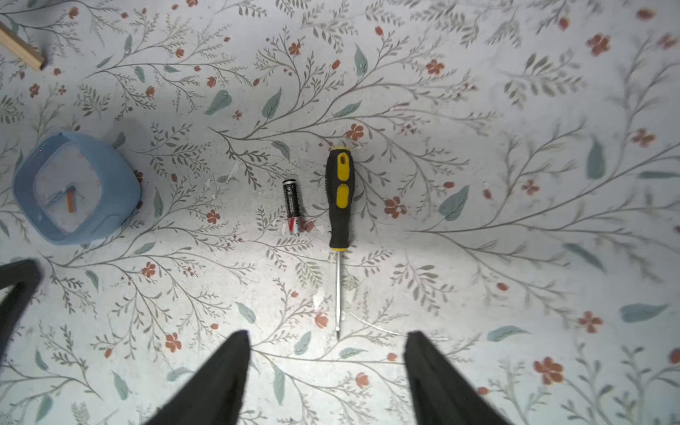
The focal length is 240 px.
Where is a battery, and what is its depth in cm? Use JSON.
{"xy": [293, 206], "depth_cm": 21.7}
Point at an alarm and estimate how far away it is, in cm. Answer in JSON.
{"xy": [75, 188], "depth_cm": 27.6}
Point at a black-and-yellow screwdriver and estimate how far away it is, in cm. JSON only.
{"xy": [340, 198], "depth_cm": 20.0}
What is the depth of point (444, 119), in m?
0.214
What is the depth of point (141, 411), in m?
0.237
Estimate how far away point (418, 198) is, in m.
0.212
